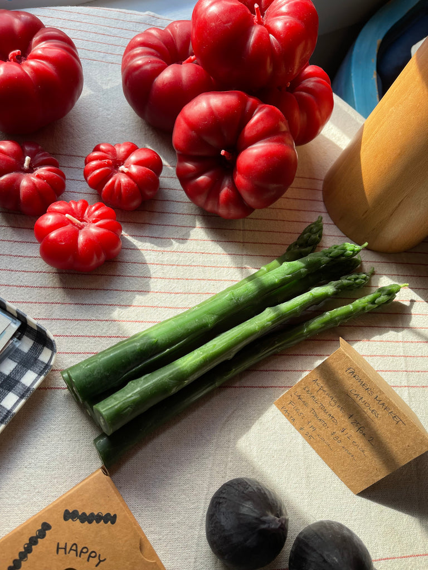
Input: Which sits further from the lens, the surface at <419, 269> or the surface at <54, 307>?
Output: The surface at <419, 269>
Input: Give me the range from the camera to the surface at <247, 136>.
Output: 45.1 cm
Input: Quick one: depth of the red tomato-shaped candle at pixel <233, 153>?
Output: 46.6 cm
